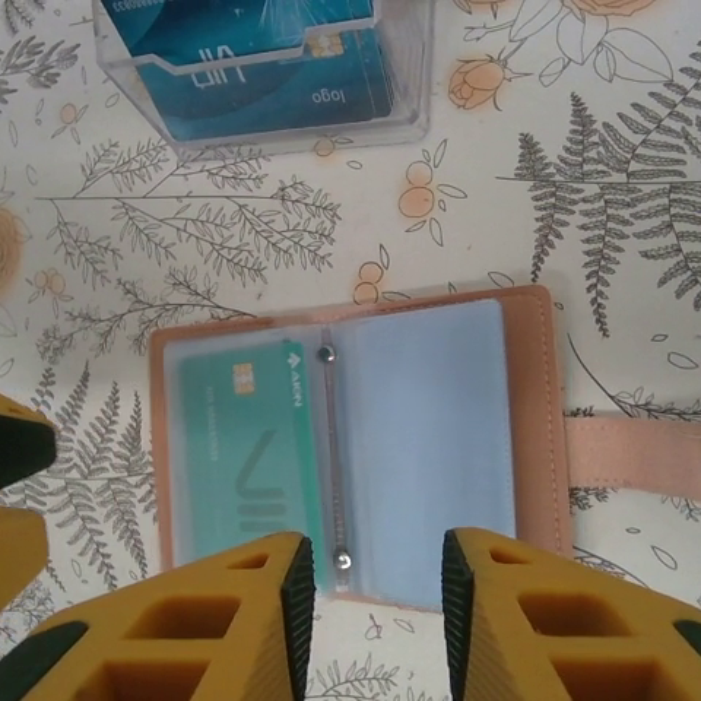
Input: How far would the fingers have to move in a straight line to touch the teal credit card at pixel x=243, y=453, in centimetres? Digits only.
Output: 12.9
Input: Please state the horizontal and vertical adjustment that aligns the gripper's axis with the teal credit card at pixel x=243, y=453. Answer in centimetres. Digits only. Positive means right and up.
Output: (-5.0, -5.7)
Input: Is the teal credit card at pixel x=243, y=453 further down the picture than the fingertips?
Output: no
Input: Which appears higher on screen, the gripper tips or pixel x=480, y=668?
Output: the gripper tips
